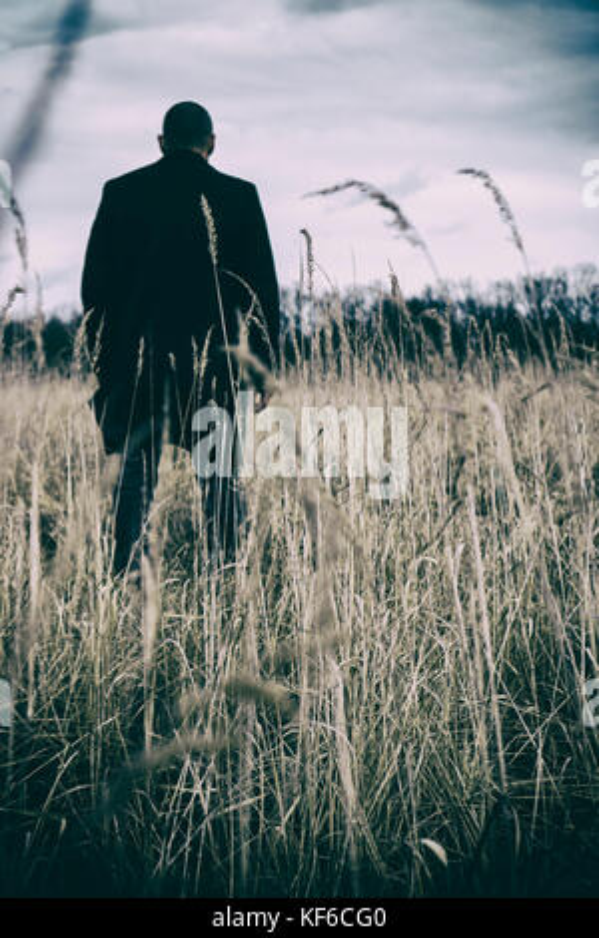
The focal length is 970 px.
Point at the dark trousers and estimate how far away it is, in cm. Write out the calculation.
Position in the image: (140, 503)
Opposite edges: (114, 499), (242, 519)
Size in pixels = sqrt((242 - 114)^2 + (519 - 499)^2) = 130 px
True size ≈ 41.8 cm
Depth = focal length * true size / size in pixels = 970 * 41.8 / 130 = 311.9 cm
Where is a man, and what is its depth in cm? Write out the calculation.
Position in the image: (174, 314)
Opposite edges: (134, 565), (194, 102)
Size in pixels = sqrt((194 - 134)^2 + (565 - 102)^2) = 467 px
True size ≈ 152.4 cm
Depth = focal length * true size / size in pixels = 970 * 152.4 / 467 = 316.5 cm
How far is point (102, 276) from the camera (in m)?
3.14
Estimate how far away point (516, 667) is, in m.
2.52
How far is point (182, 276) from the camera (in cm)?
317.1
